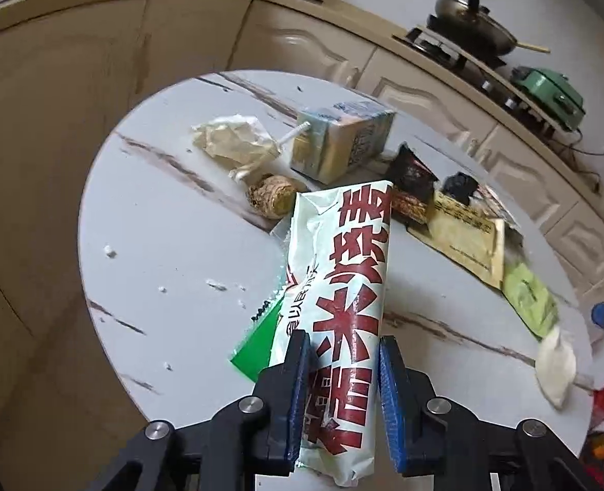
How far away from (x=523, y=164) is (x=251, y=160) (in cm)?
90.6

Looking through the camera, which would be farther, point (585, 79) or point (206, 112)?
point (585, 79)

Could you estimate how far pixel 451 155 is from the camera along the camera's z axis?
43.9cm

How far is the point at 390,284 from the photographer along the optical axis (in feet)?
0.683

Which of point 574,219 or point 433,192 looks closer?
point 433,192

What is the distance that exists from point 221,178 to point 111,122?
1.743 feet

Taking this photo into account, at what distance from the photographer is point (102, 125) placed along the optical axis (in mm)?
544

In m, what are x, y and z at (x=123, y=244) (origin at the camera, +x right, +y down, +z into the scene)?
(-0.103, -0.002, 0.166)

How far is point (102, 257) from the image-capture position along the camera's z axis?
0.157 m

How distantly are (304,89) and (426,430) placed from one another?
40.9 cm

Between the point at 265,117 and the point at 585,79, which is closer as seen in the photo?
the point at 265,117

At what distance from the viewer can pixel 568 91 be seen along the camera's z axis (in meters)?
0.670

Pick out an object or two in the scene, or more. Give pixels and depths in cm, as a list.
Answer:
- round marble table (161, 234): 17.9 cm
- milk carton (341, 142): 22.6 cm

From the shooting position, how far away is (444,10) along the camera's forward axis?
2.450ft

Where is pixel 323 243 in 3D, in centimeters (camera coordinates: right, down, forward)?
(0.9, -0.1, 14.1)

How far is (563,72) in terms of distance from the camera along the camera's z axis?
36.33 inches

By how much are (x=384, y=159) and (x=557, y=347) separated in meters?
0.244

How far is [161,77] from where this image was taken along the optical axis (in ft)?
2.084
